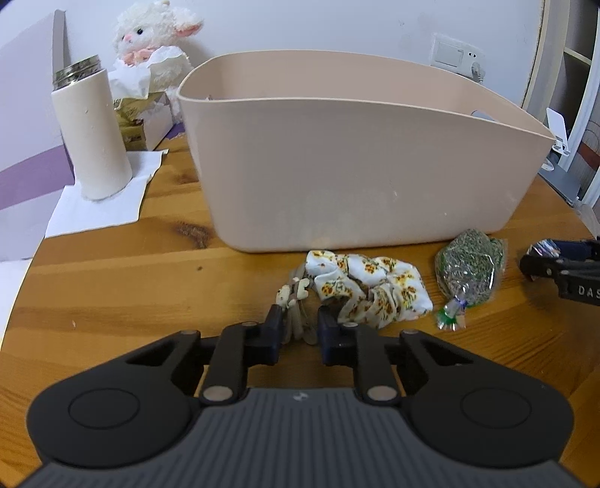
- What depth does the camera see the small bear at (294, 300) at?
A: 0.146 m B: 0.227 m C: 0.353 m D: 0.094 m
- A
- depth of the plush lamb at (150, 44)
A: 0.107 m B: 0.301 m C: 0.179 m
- B
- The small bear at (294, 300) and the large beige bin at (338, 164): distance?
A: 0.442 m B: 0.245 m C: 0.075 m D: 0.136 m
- C
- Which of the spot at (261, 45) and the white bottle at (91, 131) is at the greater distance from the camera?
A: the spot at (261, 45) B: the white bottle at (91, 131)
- A
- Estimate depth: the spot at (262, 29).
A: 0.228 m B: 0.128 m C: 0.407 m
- C
